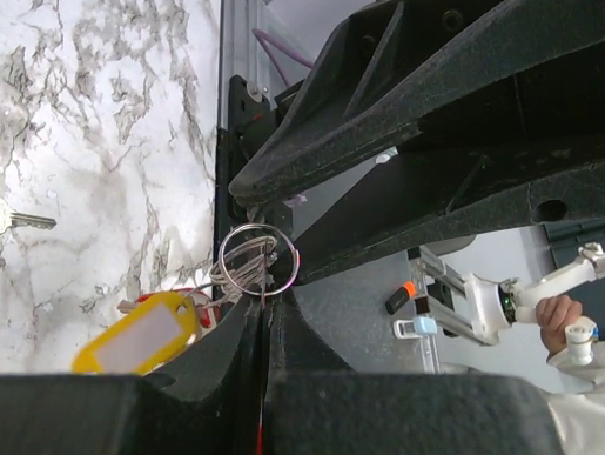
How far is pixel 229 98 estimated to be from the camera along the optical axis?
554 mm

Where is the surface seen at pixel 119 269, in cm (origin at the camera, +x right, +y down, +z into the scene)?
(-14.4, 3.3, 35.7)

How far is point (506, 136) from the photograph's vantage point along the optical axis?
144mm

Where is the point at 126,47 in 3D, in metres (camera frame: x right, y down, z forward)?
(-0.169, -0.172, 0.438)

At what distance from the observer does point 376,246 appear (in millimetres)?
131

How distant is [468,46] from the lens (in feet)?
0.354

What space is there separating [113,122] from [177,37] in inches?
6.65

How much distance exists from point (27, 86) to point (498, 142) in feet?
1.112

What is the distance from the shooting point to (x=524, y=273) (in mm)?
2161

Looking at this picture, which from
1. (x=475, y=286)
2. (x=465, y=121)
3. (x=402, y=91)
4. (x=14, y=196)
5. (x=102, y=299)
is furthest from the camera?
(x=475, y=286)

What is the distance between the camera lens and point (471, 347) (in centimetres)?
137.4

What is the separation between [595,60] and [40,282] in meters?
0.321

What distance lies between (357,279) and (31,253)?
18.82 inches

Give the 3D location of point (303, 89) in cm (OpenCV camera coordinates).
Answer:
(0.0, -4.3, 14.4)

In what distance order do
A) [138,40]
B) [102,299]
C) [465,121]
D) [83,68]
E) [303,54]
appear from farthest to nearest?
[303,54] → [138,40] → [83,68] → [102,299] → [465,121]

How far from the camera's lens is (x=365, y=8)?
153 millimetres

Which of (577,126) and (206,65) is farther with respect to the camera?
(206,65)

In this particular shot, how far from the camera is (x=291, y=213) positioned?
59.3cm

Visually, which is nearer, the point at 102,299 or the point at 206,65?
the point at 102,299

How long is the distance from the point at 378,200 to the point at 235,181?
0.155ft

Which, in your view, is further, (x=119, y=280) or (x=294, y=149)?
(x=119, y=280)

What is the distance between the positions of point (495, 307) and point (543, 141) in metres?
1.011

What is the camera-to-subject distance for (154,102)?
44.8cm
